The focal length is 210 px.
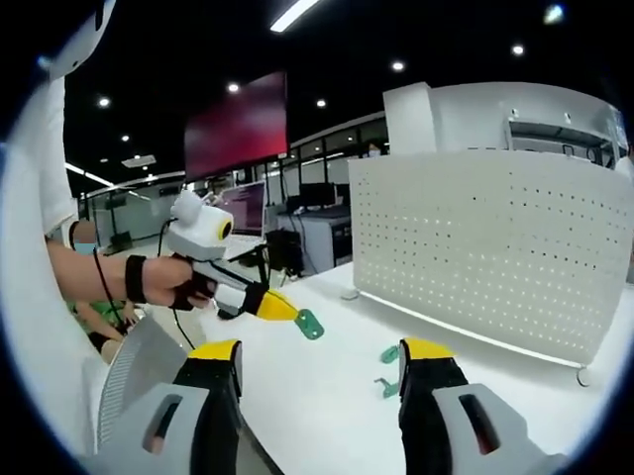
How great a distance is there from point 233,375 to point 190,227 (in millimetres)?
185

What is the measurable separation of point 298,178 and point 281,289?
5.174 m

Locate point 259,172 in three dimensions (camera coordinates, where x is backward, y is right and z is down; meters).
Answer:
(-6.419, -2.021, -2.374)

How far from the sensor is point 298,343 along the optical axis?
39.9 centimetres

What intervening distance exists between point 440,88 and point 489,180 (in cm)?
298.9

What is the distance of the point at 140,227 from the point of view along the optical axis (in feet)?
13.938

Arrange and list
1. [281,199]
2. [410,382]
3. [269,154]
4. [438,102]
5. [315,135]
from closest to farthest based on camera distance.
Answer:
[410,382] < [269,154] < [438,102] < [315,135] < [281,199]

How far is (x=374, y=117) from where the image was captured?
3277 mm

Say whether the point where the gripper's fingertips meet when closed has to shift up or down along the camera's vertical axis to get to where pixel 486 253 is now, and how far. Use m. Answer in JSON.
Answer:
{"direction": "up", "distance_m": 0.038}

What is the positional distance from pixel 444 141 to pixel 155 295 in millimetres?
3072

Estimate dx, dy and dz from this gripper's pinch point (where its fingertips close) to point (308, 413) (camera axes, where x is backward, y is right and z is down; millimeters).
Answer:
(-105, -29, 191)

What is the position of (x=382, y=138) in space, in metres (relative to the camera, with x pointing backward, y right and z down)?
(-3.360, 1.142, -1.952)

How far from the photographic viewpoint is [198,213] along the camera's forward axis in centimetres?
20.7

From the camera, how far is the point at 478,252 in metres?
0.308

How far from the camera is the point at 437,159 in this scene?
336 millimetres

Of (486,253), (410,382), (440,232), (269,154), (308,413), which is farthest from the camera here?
(269,154)

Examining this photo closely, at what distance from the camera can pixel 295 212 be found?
300.8cm

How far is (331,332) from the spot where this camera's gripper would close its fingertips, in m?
0.334

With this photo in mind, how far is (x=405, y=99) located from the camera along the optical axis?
217.1 centimetres

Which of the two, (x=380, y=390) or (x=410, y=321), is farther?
(x=410, y=321)

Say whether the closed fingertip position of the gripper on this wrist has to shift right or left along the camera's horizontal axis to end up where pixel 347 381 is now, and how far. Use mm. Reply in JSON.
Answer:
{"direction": "right", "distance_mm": 33}

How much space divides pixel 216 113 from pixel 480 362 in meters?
1.151

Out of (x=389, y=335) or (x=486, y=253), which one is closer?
(x=486, y=253)

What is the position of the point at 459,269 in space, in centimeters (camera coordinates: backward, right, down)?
(-34.8, 27.5, 5.0)

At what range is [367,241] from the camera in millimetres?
535

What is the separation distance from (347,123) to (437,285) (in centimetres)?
427.7

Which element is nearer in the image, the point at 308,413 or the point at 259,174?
the point at 308,413
